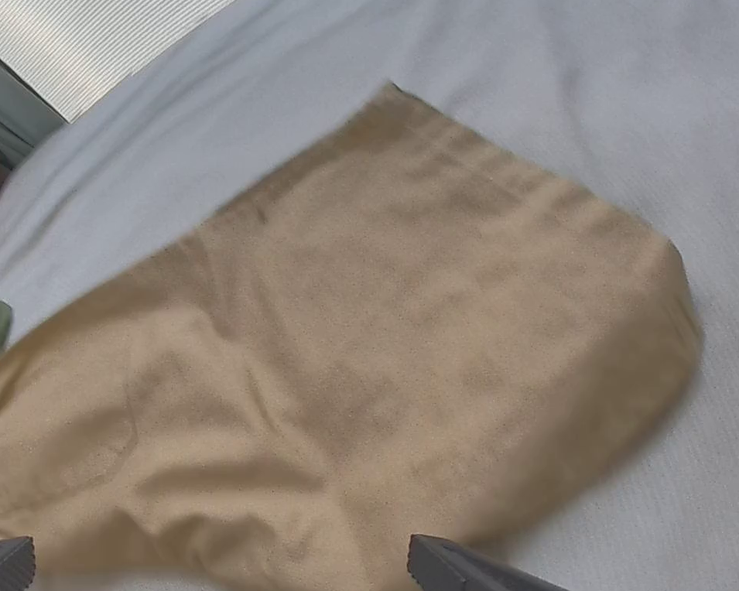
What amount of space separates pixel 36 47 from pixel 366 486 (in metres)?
1.47

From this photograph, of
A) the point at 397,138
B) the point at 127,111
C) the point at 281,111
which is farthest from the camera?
the point at 127,111

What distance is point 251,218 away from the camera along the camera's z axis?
0.930ft

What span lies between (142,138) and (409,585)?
0.61 metres

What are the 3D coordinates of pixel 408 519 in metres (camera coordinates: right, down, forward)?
(0.020, 0.089, 0.153)

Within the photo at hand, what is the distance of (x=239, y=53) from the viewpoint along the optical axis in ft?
1.79

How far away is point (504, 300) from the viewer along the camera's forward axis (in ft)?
0.64

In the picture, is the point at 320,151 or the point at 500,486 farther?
the point at 320,151

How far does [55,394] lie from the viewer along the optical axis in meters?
0.21

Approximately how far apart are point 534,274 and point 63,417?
0.930 feet

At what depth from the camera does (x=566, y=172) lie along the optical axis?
0.22 m

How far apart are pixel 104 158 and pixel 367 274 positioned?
565 millimetres

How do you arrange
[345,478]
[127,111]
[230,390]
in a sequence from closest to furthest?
[345,478] < [230,390] < [127,111]

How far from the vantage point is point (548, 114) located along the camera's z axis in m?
0.25

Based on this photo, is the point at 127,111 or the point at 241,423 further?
the point at 127,111

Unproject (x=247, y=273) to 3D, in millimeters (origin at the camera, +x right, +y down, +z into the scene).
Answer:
(-79, -15, 257)

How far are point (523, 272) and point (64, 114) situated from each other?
4.836 ft

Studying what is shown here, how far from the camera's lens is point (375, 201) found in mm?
257

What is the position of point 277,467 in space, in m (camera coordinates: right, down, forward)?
(-0.040, 0.081, 0.176)

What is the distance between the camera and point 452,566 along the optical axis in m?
0.08

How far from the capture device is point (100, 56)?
961 millimetres

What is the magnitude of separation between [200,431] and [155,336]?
85mm

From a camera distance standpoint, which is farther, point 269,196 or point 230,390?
point 269,196
